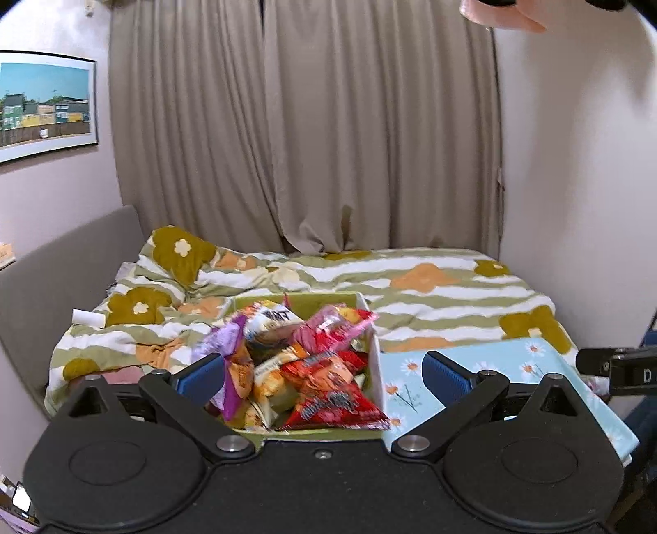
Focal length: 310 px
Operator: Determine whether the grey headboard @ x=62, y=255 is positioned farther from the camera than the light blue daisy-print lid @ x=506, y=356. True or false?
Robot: True
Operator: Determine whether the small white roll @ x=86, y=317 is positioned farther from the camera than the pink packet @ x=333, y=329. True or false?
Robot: True
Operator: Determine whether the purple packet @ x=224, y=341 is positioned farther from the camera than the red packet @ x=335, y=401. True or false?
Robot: True
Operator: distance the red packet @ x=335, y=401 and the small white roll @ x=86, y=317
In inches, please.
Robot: 39.4in
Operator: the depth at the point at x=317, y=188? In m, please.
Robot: 1.485m
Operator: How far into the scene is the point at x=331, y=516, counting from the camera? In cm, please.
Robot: 4.1cm
